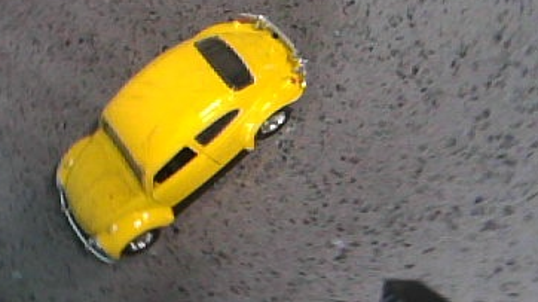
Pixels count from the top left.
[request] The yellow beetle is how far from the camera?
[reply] I'd say 25.8 centimetres.
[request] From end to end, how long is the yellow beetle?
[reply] Around 11.1 centimetres long.
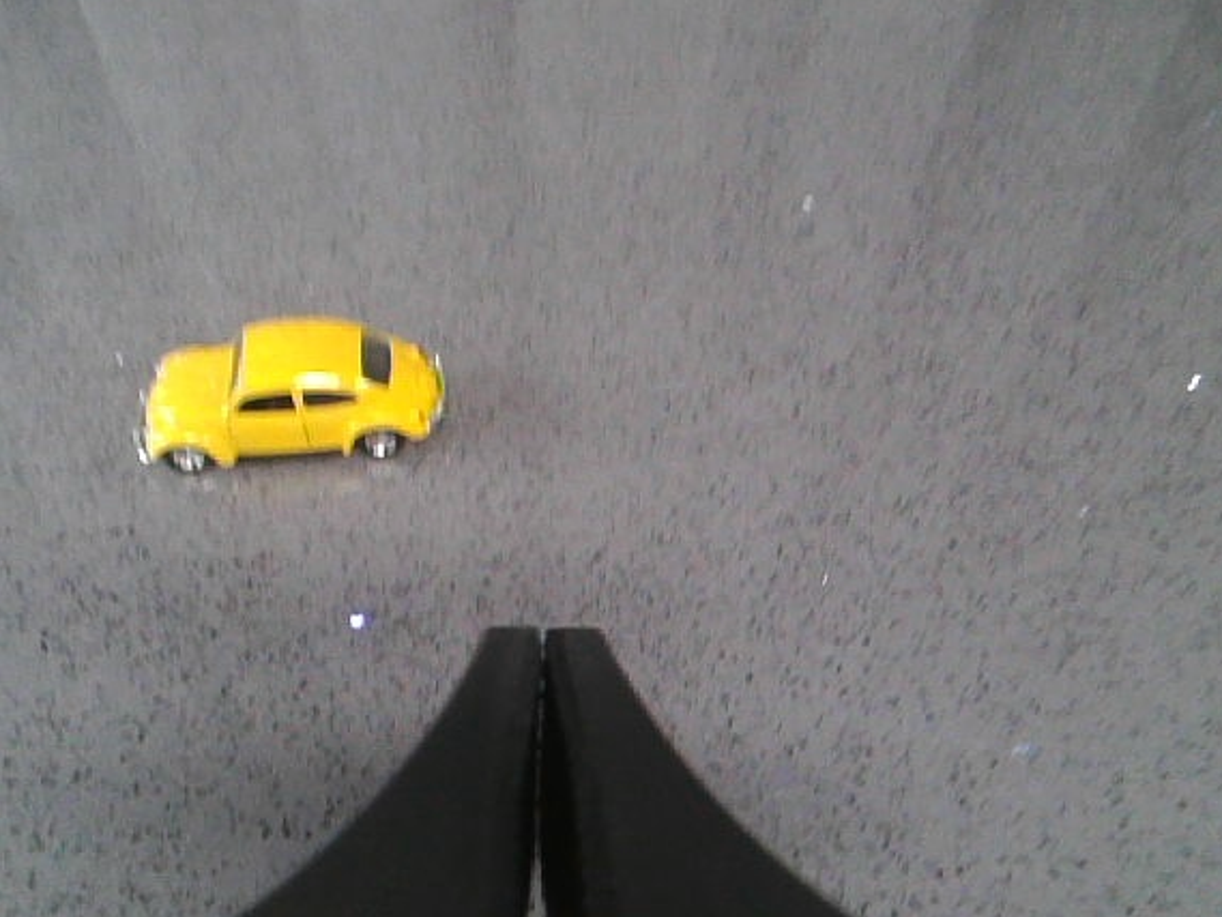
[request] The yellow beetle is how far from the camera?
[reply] I'd say 36.5 centimetres.
